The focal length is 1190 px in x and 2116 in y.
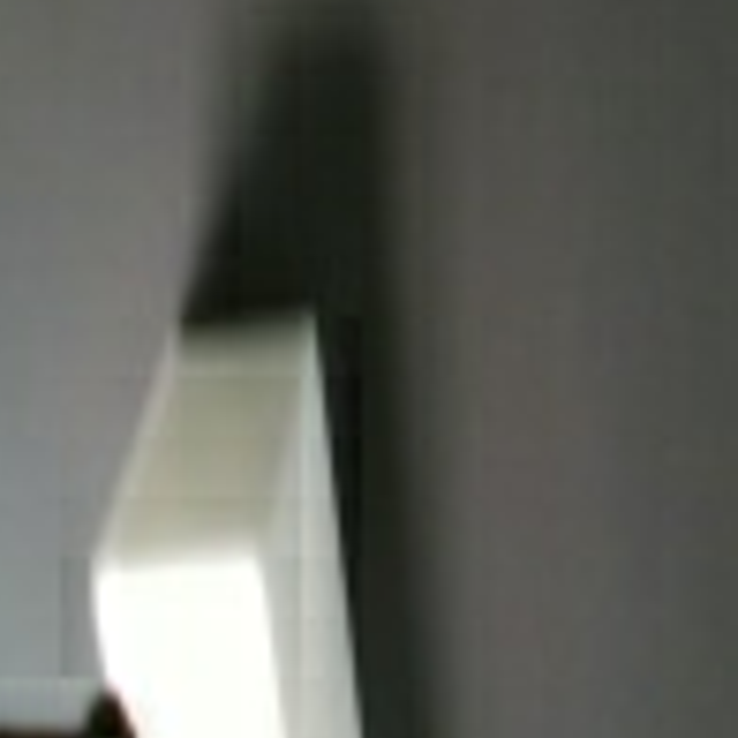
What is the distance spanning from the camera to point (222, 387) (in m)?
0.164

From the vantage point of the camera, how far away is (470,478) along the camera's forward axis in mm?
174

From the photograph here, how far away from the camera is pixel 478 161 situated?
159 millimetres

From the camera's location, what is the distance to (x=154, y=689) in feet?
0.499

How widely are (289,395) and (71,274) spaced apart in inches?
1.35

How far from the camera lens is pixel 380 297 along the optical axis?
16.7 cm

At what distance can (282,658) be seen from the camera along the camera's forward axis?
0.154 meters

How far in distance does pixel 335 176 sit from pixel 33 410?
50 mm

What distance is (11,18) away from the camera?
16.4 cm

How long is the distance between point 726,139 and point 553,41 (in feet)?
0.080

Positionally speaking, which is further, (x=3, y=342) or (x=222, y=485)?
(x=3, y=342)

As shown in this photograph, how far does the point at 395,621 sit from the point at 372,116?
0.047 meters

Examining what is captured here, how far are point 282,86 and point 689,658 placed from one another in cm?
7.7

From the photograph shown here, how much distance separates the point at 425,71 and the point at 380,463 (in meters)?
0.036

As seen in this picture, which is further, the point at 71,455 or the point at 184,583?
the point at 71,455

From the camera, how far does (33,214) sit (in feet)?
0.564

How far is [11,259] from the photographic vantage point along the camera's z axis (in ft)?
0.573

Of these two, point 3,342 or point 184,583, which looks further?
point 3,342

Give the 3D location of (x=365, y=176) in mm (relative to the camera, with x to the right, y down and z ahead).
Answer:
(-1, -15, 162)

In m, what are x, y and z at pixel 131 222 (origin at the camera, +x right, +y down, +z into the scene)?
(-0.032, -0.012, 0.170)

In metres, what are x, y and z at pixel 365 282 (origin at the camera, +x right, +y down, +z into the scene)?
(-0.001, -0.007, 0.167)
